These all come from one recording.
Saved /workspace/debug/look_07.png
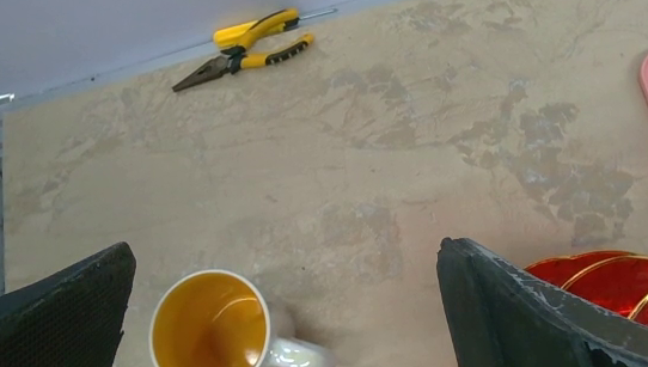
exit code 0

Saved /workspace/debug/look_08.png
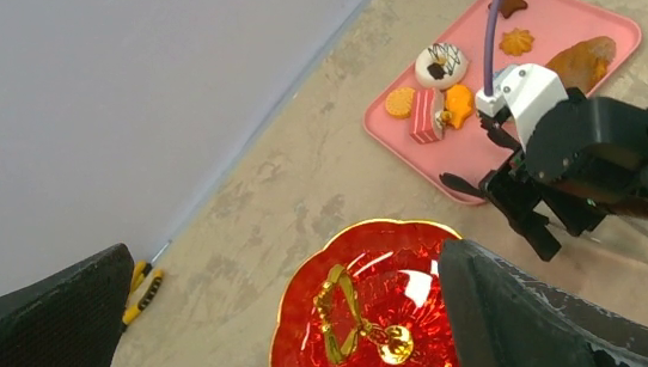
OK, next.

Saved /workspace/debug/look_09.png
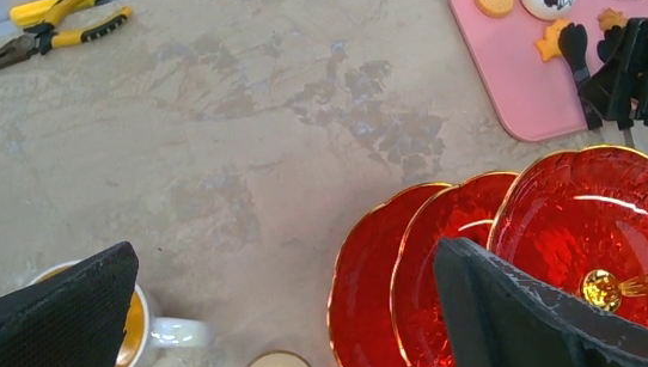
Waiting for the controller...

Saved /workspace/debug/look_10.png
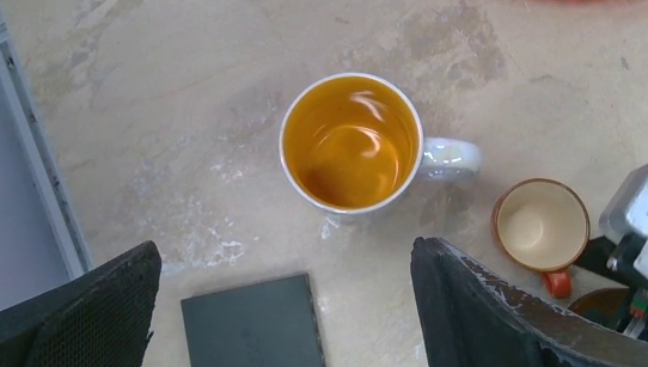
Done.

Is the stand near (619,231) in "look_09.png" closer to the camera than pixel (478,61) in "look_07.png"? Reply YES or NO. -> YES
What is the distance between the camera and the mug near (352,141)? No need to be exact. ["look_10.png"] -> 42 centimetres
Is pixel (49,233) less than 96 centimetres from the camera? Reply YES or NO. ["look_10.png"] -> YES
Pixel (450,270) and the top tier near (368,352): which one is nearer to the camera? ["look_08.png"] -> pixel (450,270)
